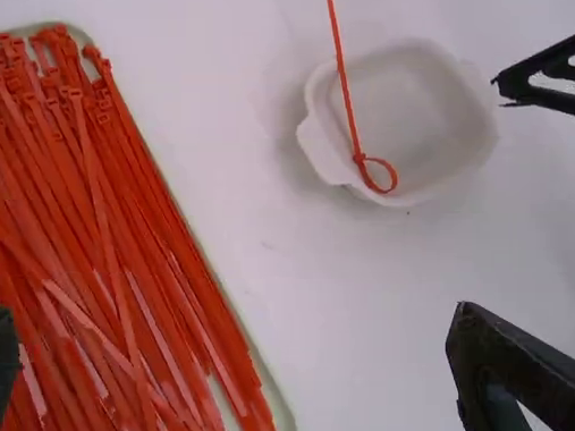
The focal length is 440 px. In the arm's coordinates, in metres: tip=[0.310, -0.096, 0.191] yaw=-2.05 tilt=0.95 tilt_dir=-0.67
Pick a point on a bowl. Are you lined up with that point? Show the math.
Bowl: pixel (324, 146)
Going straight down, the gripper lands at: (147, 369)
Offset right in the picture ≈ 0.124 m
Offset up in the picture ≈ 0.160 m
Picture right, in the arm's axes = (cos(yaw), sin(yaw)) = (cos(-2.05), sin(-2.05)) = (-0.461, -0.887)
Picture up, in the arm's axes = (-sin(yaw), cos(yaw)) = (0.887, -0.461)
Move = offset right × picture right + offset up × picture up = 0.124 × (-0.461, -0.887) + 0.160 × (0.887, -0.461) = (0.085, -0.184) m
Target = tip + move = (0.310, -0.096) + (0.085, -0.184) = (0.395, -0.280) m
Length of the move = √(0.085² + (-0.184)²) = 0.203 m
Lined up (within 0.02 m)? 0.203 ≥ 0.02, so no
